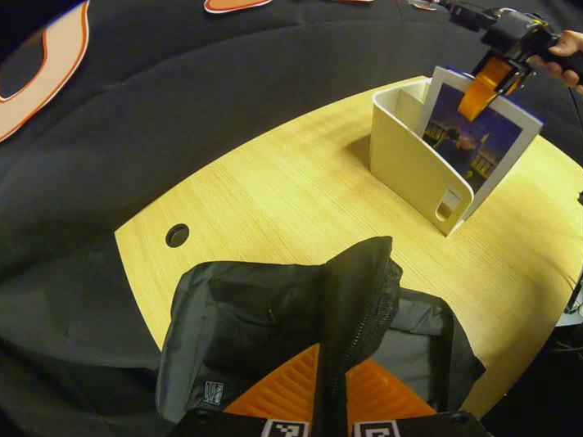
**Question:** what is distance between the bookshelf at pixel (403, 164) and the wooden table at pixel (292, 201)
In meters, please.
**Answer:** 0.220 meters

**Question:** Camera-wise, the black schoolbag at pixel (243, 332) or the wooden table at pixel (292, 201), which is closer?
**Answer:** the black schoolbag

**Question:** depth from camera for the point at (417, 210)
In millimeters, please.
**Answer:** 458 millimeters

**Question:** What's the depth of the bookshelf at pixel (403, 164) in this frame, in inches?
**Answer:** 16.3 inches

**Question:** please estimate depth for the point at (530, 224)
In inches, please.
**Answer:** 15.6 inches

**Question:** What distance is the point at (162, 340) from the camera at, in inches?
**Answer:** 15.2 inches

